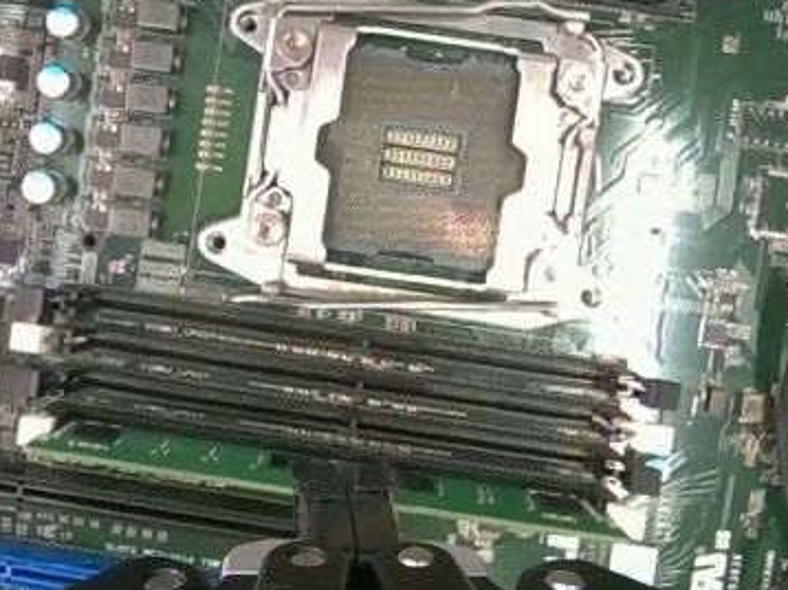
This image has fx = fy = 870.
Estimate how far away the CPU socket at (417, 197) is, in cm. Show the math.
Real size ≈ 7.4 cm
Endpoints: (408, 306), (434, 8)
Apparent size = √((434 − 408)² + (306 − 8)²) = 299 px
Depth = focal length × real size ÷ apparent size = 870 × 7.4 ÷ 299 = 21.5 cm
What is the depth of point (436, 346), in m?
0.22
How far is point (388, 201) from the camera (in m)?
0.21
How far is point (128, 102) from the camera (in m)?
0.22
